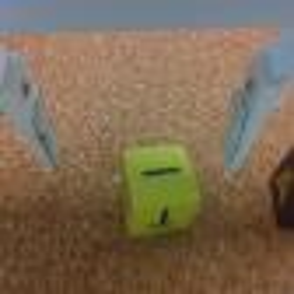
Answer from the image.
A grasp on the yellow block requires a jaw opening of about 0.04 metres.
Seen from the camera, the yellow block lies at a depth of 0.18 metres.
